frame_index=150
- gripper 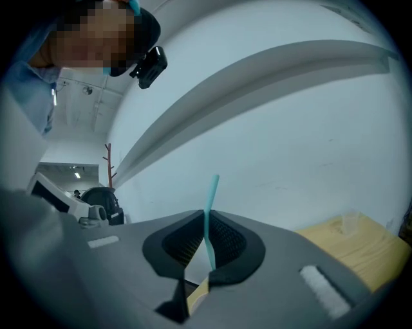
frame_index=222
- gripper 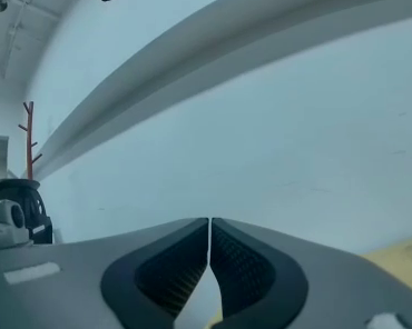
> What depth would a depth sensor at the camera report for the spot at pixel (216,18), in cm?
36.2 centimetres.
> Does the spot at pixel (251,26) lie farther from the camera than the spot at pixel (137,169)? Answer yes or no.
No.
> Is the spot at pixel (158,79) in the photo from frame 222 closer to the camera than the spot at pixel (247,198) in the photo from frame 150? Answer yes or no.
No.
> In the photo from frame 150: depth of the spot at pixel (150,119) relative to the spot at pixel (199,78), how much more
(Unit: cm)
18.8 centimetres.
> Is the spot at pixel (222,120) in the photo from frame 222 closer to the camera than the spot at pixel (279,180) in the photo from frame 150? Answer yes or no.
No.
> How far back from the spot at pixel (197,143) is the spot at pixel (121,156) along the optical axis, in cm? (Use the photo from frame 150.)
33.6 centimetres.
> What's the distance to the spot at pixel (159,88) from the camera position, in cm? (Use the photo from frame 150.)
53.7 centimetres.
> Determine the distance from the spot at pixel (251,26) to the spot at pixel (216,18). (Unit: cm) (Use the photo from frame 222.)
12.6 centimetres.
